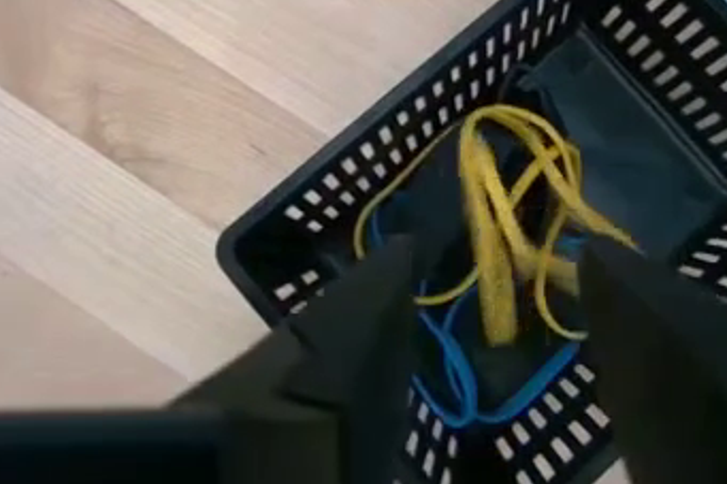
Give the depth of the small black basket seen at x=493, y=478 relative to the camera. (Unit: inches) -> Looks like 7.9 in.
In the wrist camera, up or down from the end effector centerline, how far is the small black basket, in inches? -> Jog 4.1 in down.
